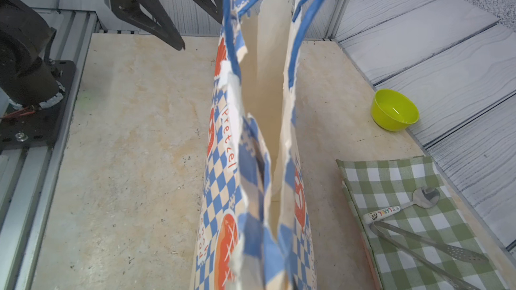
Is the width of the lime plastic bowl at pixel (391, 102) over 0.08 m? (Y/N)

Y

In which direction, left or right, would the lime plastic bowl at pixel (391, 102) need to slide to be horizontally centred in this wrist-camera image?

left

